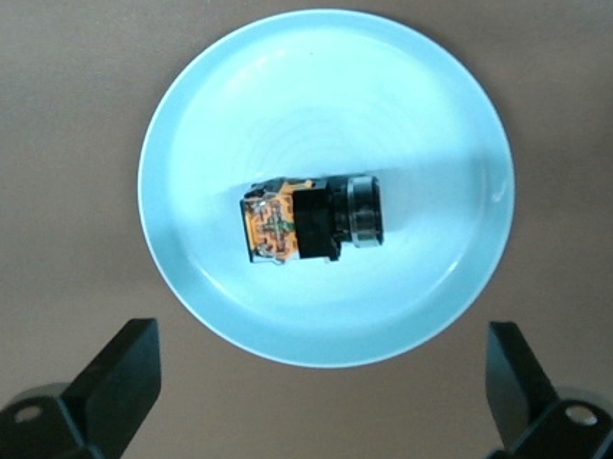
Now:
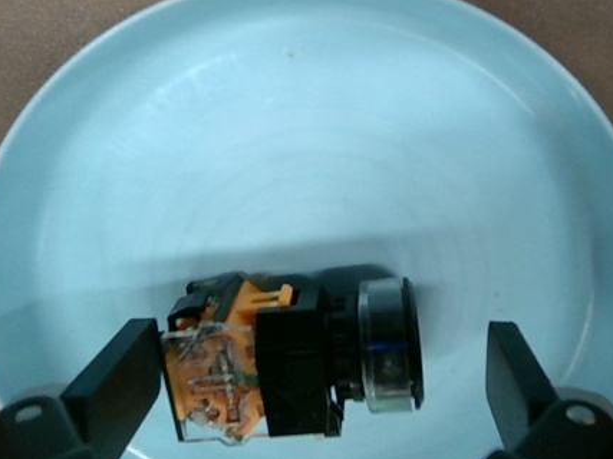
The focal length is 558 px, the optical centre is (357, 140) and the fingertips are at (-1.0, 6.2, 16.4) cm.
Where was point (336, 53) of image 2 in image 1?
[337, 53]
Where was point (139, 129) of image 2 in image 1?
[228, 95]
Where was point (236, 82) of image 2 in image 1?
[281, 68]
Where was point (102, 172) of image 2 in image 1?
[207, 119]
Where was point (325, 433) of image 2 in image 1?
[329, 258]
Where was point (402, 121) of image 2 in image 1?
[373, 90]
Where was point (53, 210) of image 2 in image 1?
[180, 140]
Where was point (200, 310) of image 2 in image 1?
[262, 190]
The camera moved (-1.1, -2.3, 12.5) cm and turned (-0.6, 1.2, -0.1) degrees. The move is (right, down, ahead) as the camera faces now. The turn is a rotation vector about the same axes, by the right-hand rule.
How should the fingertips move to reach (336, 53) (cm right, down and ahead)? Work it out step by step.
Match in image 1: (337, 53)
Lens distortion: small, but the parallax is too slight for a reliable depth
Depth by eye: about 14.6 cm
Right of the camera = (x - centre x) * depth / focal length = (336 - 357) * 14.6 / 558 = -0.5 cm
Down from the camera = (y - centre y) * depth / focal length = (53 - 140) * 14.6 / 558 = -2.3 cm
Offset = (right, down, depth) - fingertips = (-0.5, -2.3, 14.6) - (-1.0, 6.2, 16.4) = (0.5, -8.5, -1.8) cm
Is that point where the fingertips would close? no
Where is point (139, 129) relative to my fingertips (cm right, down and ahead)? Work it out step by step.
Match in image 1: (228, 95)
Lens distortion: small
With the camera's turn undone = (228, 95) rotated by (0.6, -1.2, 0.1) degrees = (216, 89)
Parallax in x = 216 - 139 = 77 px
Pixels from centre = 216 - 357 = -141 px
Depth = (focal length * move right - pixels from centre * move ahead) / parallax = (558 * (-1.1) - (-141) * 12.5) / 77 = (-613.8 - (-1762.5)) / 77 = 1148.7 / 77 = 14.9 cm
Right of the camera = (x - centre x) * depth / focal length = (139 - 357) * 14.9 / 558 = -5.8 cm
Down from the camera = (y - centre y) * depth / focal length = (129 - 140) * 14.9 / 558 = -0.3 cm
Offset = (right, down, depth) - fingertips = (-5.8, -0.3, 14.9) - (-1.0, 6.2, 16.4) = (-4.8, -6.5, -1.5) cm
Is that point where the fingertips would close? no
